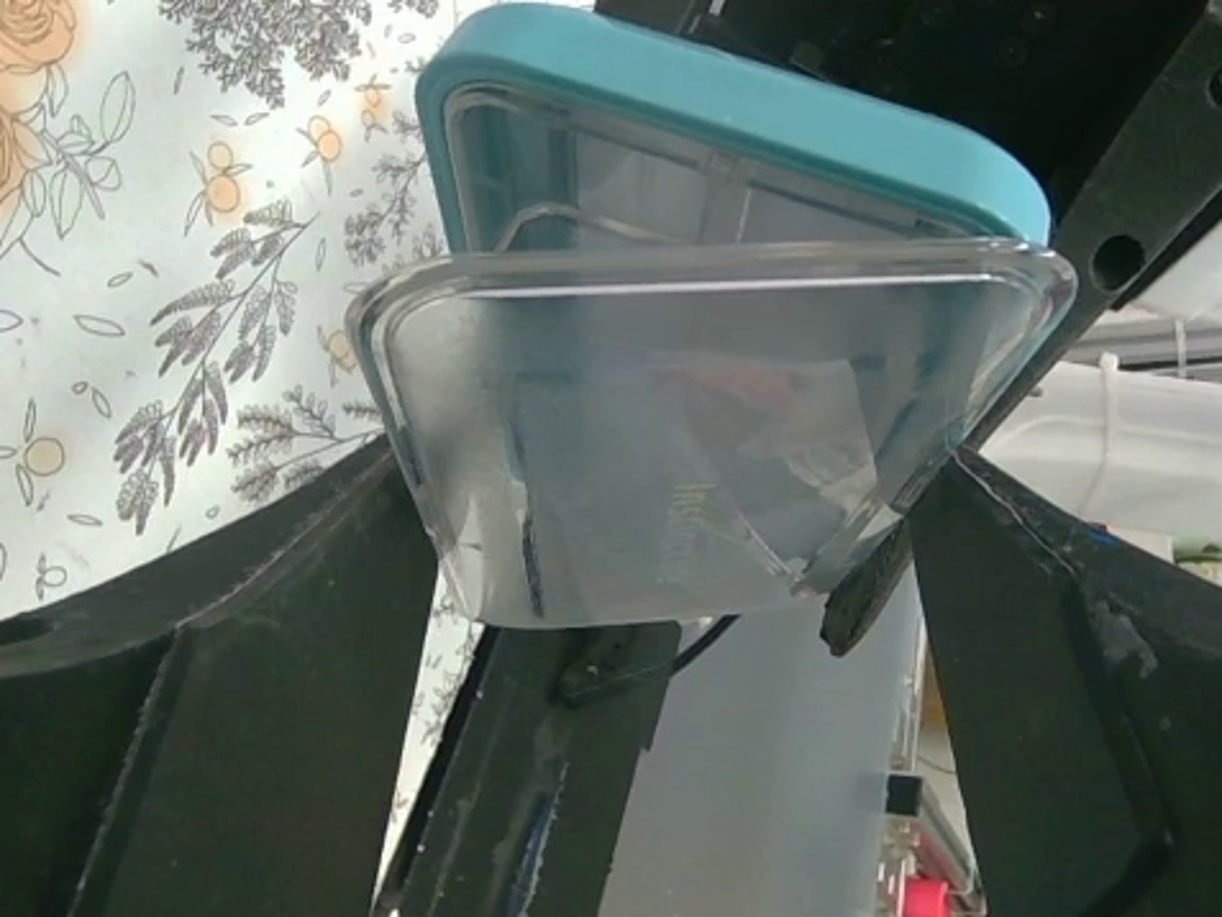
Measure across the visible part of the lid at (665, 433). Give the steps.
Real size ≈ 6.6 cm
Edge pixels: (396, 447), (977, 418)
Size in pixels = √((977 − 396)² + (447 − 418)²) = 582 px
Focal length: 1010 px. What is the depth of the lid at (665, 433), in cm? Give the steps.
Distance = focal length × real size / size in pixels = 1010 × 6.6 / 582 = 11.5 cm
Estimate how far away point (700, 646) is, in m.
0.516
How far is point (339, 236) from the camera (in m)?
0.328
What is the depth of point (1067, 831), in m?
0.087
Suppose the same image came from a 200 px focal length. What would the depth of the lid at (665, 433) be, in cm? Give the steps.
Distance = focal length × real size / size in pixels = 200 × 6.6 / 582 = 2.3 cm
